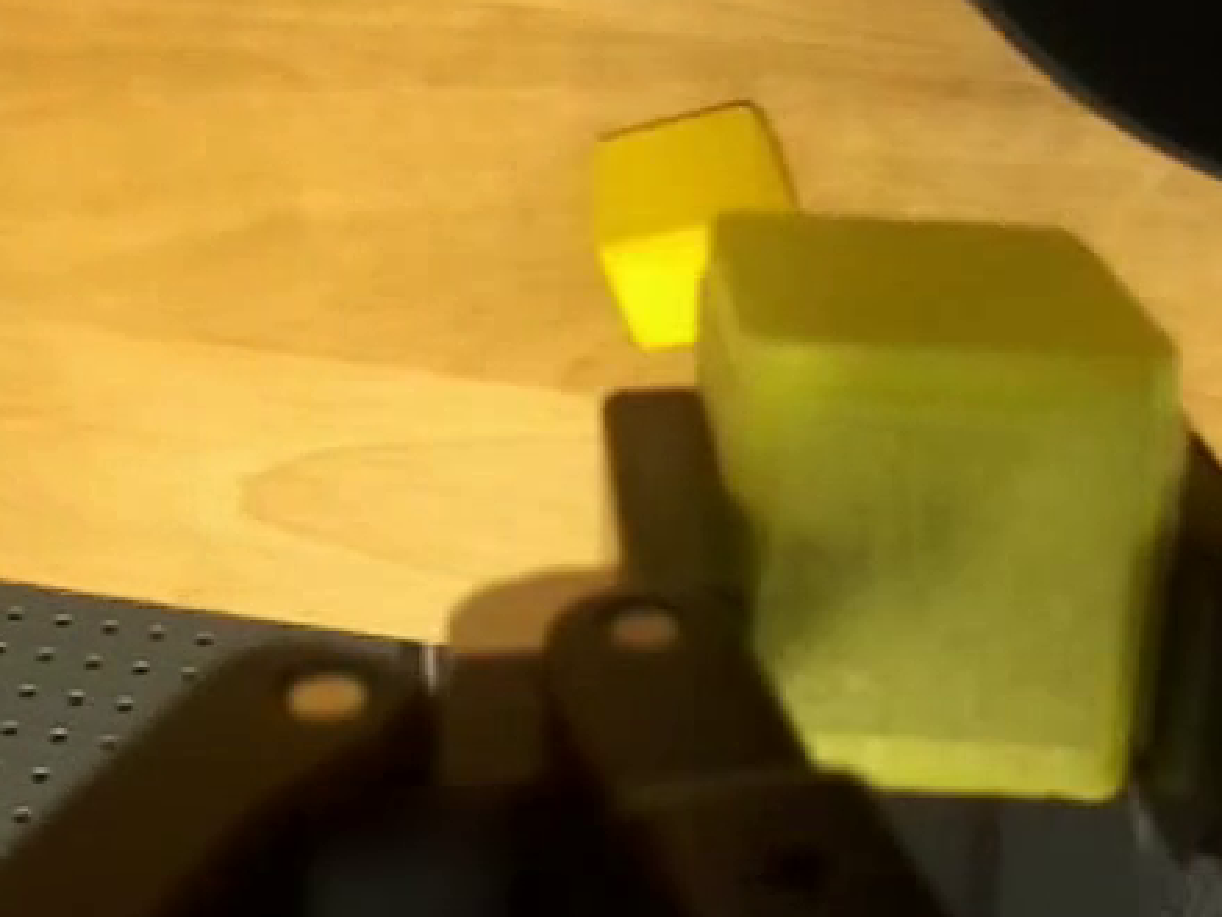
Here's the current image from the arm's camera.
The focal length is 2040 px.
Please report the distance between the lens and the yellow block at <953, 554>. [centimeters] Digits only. 14
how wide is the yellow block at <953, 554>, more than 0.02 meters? Yes.
